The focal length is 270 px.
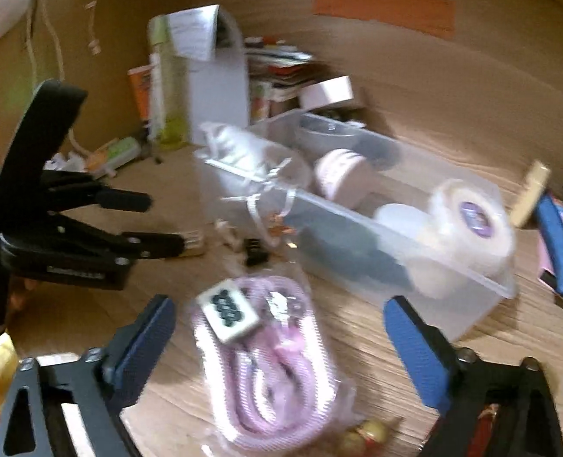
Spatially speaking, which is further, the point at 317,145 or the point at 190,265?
the point at 317,145

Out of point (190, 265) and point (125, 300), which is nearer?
point (125, 300)

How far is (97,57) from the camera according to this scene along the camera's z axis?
0.276 metres

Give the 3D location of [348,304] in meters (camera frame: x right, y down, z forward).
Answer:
(0.051, 0.058, 0.196)

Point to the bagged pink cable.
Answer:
(270, 376)

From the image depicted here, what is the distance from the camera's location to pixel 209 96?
33.8 cm

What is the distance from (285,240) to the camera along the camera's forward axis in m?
0.211

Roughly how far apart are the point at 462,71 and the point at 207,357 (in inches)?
16.58

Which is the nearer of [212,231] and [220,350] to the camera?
[220,350]

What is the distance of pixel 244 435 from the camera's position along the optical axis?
0.104 m

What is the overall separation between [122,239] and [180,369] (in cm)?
9.3

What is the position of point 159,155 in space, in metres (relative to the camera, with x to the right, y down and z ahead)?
(-0.188, -0.113, 0.372)

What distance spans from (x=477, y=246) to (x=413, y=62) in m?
0.297

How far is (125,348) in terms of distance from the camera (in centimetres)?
6.7

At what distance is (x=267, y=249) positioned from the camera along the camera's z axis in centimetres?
23.3

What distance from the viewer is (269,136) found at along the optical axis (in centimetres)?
28.3

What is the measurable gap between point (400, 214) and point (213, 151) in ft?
0.565

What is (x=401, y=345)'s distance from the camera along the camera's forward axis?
0.091 metres
